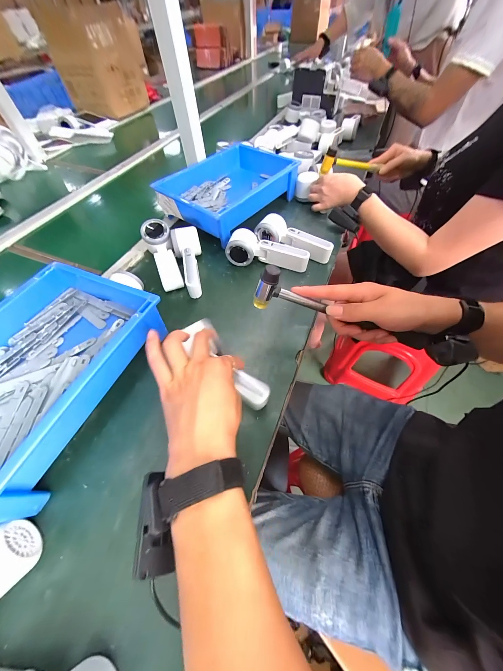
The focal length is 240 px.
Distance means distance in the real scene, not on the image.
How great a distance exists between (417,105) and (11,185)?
1.544 m

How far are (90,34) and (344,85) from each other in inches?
45.67

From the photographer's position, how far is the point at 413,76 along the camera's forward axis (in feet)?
2.859

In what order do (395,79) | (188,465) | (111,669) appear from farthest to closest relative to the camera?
(395,79), (111,669), (188,465)

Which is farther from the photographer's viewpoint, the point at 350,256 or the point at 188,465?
the point at 350,256

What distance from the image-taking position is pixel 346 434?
1.518ft

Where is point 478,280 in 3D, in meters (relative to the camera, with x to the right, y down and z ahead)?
(0.506, -0.123, 0.524)

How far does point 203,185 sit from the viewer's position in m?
0.601

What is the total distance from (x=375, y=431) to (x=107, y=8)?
213.4 cm

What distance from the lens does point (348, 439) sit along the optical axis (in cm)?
45.7

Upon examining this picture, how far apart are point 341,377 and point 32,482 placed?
978mm

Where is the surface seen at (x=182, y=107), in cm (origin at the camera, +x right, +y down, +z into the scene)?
(-16.8, -55.8, 57.4)

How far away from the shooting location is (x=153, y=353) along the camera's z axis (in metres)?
0.258

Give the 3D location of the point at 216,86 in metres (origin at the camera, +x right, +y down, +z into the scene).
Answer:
(-0.275, -1.980, 1.867)

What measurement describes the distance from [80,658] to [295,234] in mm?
625

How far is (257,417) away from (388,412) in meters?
0.301

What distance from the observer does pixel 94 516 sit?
0.908 ft

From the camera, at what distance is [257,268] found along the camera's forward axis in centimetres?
50.4

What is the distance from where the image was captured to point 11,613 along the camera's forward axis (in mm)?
237

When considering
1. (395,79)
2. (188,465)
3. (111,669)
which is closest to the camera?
(188,465)

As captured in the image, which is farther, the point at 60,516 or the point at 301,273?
the point at 301,273

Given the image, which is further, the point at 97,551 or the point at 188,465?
the point at 97,551

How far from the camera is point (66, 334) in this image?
373 mm
